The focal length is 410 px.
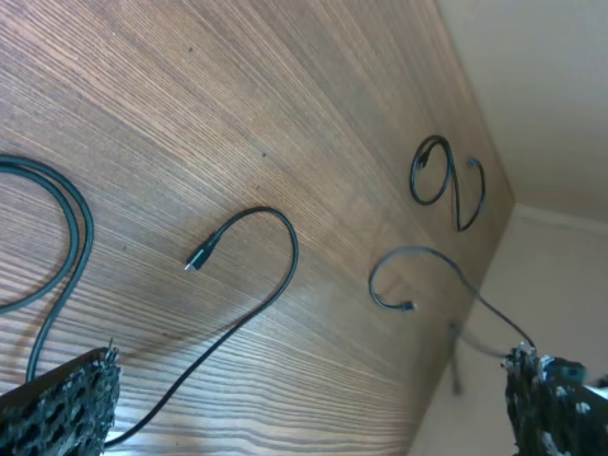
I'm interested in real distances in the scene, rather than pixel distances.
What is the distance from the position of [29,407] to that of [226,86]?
0.346 metres

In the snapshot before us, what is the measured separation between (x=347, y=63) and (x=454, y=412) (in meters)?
0.766

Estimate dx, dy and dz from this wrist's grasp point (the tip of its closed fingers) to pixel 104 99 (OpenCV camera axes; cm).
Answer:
(-15.0, -13.0, 21.4)

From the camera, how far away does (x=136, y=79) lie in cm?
32.1

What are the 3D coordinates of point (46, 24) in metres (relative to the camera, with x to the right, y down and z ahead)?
(-0.169, -0.134, 0.274)

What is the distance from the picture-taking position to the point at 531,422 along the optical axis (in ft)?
0.277

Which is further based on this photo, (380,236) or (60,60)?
(380,236)

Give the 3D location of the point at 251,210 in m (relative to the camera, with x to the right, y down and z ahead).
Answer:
(-0.054, -0.018, 0.430)

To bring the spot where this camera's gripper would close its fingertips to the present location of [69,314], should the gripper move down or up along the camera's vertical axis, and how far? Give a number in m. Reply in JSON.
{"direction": "down", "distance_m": 0.035}

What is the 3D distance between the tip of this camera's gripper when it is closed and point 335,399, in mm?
588

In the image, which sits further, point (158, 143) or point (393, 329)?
point (393, 329)

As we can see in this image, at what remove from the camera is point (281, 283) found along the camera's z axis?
0.488 meters

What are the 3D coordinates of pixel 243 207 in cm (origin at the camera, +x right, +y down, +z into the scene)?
(-6.1, -2.1, 42.2)

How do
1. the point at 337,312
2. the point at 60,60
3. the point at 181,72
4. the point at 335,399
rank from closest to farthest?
the point at 60,60
the point at 181,72
the point at 337,312
the point at 335,399

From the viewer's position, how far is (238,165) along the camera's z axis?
15.98 inches

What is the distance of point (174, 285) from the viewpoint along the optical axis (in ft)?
1.276

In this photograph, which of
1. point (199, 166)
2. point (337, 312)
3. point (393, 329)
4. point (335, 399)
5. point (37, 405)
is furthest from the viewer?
point (393, 329)

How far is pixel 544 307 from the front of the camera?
861mm

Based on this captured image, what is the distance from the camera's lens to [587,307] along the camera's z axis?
0.816m

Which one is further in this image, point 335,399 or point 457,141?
point 457,141

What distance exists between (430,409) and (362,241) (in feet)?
1.785

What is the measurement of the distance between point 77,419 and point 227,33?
35.2 cm

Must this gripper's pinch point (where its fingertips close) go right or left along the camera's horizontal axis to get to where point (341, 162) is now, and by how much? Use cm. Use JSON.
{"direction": "right", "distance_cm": 4.4}

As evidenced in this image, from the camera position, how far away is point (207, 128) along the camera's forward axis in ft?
1.222

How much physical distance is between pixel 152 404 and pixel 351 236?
31.0 cm

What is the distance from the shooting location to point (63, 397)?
77 millimetres

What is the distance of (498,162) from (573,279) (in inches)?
11.73
